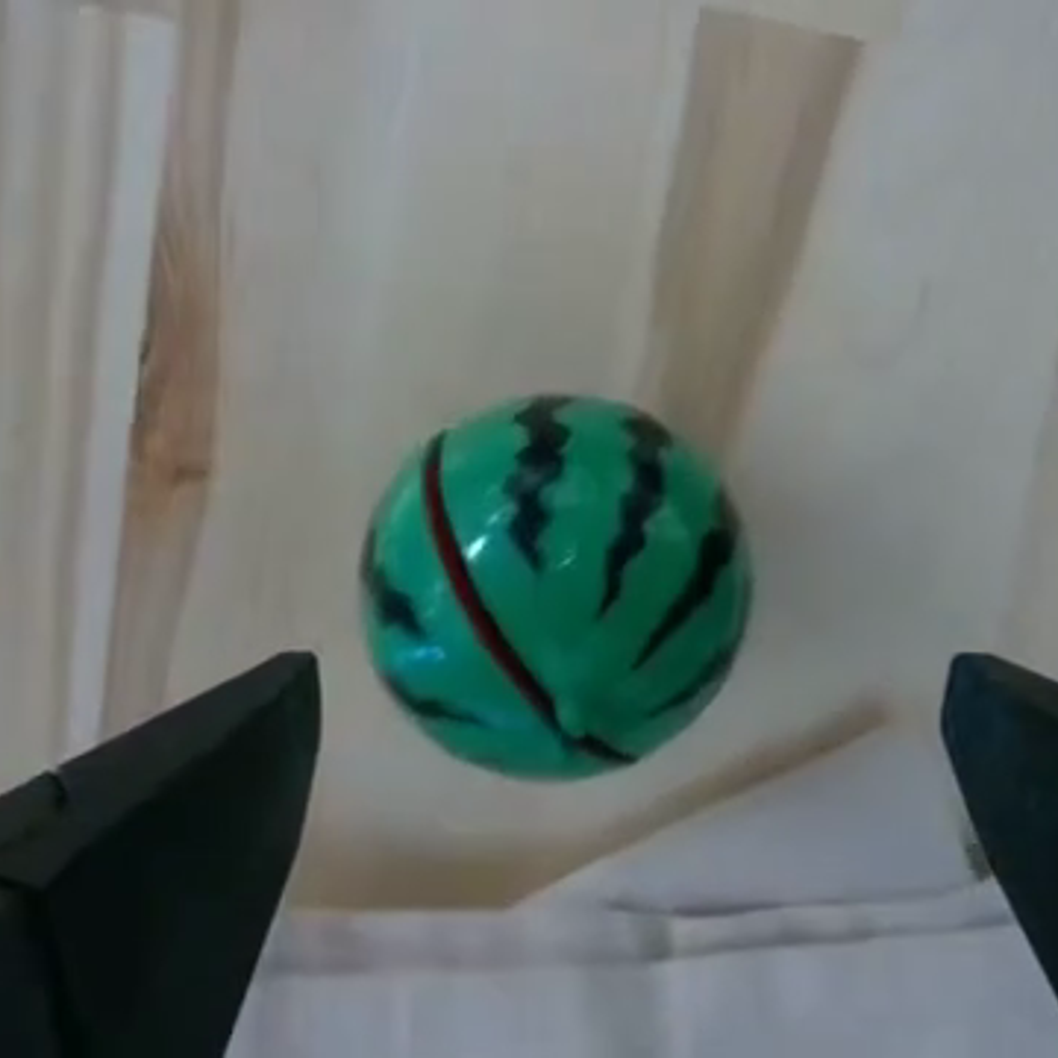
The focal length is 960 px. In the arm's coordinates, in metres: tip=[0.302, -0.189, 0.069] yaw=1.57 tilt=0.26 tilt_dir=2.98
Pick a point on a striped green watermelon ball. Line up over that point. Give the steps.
Striped green watermelon ball: pixel (559, 589)
Where the gripper would land: (637, 664)
Offset right in the picture ≈ -0.011 m
Offset up in the picture ≈ 0.011 m
Picture right, in the arm's axes = (cos(yaw), sin(yaw)) = (cos(1.57), sin(1.57)) = (0.001, 1.000)
Picture up, in the arm's axes = (-sin(yaw), cos(yaw)) = (-1.000, 0.001)
Move = offset right × picture right + offset up × picture up = -0.011 × (0.001, 1.000) + 0.011 × (-1.000, 0.001) = (-0.011, -0.011) m
Goal = tip + move = (0.302, -0.189) + (-0.011, -0.011) = (0.291, -0.200) m
Length of the move = √((-0.011)² + (-0.011)²) = 0.016 m
Lined up before the move (within 0.02 m)? 0.016 < 0.02, so yes
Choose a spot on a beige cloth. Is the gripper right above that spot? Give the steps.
Beige cloth: pixel (592, 938)
Where the gripper would land: (637, 664)
Offset right in the picture ≈ -0.003 m
Offset up in the picture ≈ -0.073 m
Picture right, in the arm's axes = (cos(yaw), sin(yaw)) = (cos(1.57), sin(1.57)) = (0.001, 1.000)
Picture up, in the arm's axes = (-sin(yaw), cos(yaw)) = (-1.000, 0.001)
Move = offset right × picture right + offset up × picture up = -0.003 × (0.001, 1.000) + (-0.073) × (-1.000, 0.001) = (0.073, -0.003) m
Goal = tip + move = (0.302, -0.189) + (0.073, -0.003) = (0.375, -0.192) m
Length of the move = √(0.073² + (-0.003)²) = 0.073 m
Lined up (within 0.02 m)? 0.073 ≥ 0.02, so no
